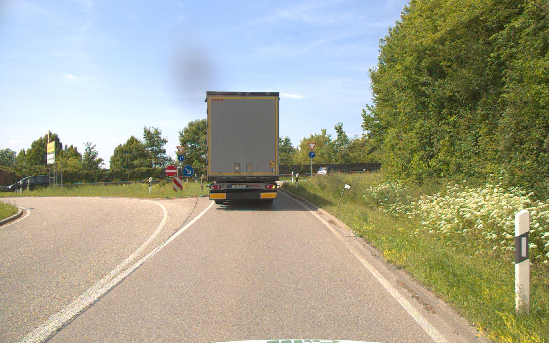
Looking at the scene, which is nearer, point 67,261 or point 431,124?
point 67,261

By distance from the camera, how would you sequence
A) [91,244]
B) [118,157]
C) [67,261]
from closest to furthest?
1. [67,261]
2. [91,244]
3. [118,157]

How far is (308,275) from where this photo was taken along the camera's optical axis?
677 cm

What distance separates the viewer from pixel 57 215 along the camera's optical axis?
16227 millimetres

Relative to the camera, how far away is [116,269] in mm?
6992

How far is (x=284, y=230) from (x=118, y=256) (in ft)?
14.7

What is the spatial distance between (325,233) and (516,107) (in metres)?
5.75

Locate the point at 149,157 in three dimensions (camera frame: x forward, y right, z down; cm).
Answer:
(6679, -1878, -159)

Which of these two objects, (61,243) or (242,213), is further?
(242,213)

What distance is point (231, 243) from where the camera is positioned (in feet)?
30.7

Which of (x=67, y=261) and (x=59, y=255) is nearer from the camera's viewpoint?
(x=67, y=261)

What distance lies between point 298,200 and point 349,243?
441 inches

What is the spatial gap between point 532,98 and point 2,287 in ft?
35.7

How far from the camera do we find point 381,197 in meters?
17.4

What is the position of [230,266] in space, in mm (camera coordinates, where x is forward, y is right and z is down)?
(7296, -771, 1472)

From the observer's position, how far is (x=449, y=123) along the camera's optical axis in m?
18.6

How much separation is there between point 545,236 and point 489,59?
777 centimetres

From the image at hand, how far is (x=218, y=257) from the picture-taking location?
26.1 feet

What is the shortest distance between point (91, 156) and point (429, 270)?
186 feet

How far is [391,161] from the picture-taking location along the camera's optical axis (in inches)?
1103

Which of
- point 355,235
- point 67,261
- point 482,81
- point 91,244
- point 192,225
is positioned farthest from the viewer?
point 482,81

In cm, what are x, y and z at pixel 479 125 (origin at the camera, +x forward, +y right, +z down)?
(1441, 625, -130)

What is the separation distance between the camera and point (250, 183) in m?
19.6
